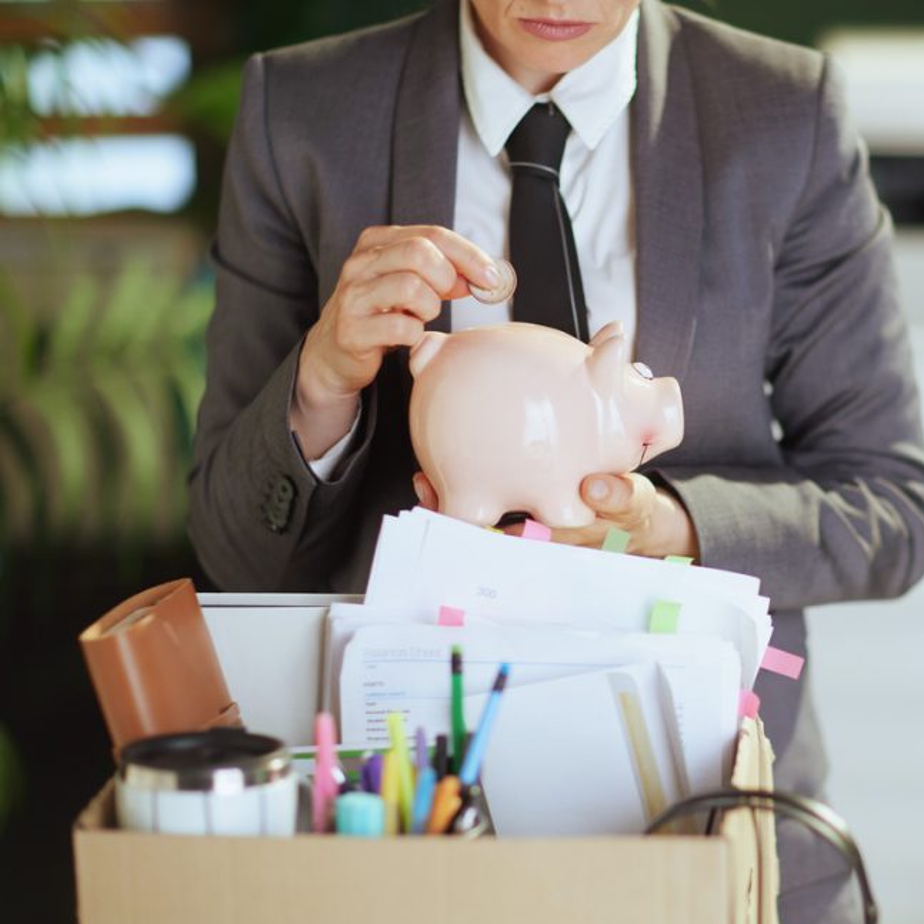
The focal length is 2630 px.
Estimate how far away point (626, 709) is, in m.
1.414
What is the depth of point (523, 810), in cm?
143.1
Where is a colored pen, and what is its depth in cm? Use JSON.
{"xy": [459, 711], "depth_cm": 137.7}
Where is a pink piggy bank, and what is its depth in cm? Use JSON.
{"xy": [534, 419], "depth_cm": 143.5}
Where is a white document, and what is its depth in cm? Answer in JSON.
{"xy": [556, 586], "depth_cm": 144.6}
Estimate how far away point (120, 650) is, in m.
1.350
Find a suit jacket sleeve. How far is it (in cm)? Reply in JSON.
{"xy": [829, 409], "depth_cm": 179.5}
